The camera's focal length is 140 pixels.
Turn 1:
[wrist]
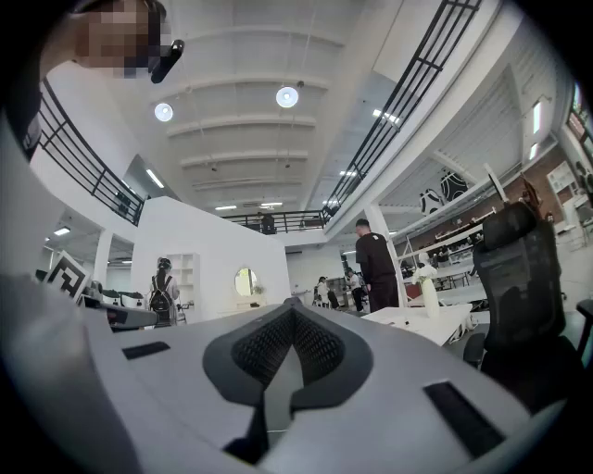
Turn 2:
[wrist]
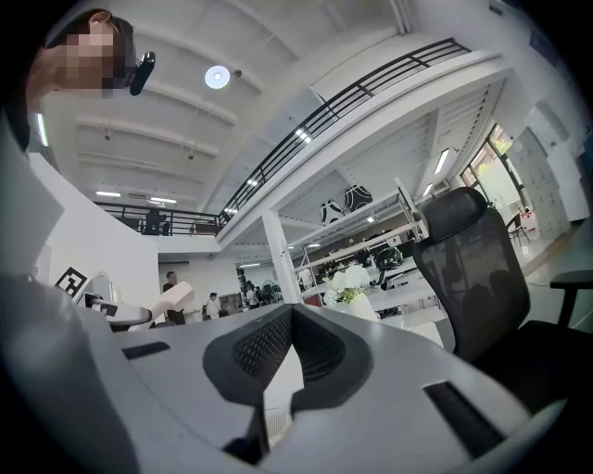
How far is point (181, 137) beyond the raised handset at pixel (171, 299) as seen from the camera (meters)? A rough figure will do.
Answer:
3.3 m.
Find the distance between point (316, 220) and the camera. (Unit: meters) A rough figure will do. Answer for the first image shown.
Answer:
5.5 m.
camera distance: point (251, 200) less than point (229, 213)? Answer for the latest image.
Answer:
Yes.
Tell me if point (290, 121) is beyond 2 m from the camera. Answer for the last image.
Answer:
Yes.
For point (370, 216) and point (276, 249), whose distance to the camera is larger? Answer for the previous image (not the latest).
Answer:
Point (276, 249).
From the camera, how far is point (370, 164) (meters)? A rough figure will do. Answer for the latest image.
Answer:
2.3 m.
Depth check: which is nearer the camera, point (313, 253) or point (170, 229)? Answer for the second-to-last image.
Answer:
Point (170, 229).
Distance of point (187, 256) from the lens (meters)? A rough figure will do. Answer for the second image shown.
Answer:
3.8 m.
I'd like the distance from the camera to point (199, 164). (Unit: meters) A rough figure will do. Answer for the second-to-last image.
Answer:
4.9 m.
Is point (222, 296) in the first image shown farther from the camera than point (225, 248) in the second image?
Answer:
No.
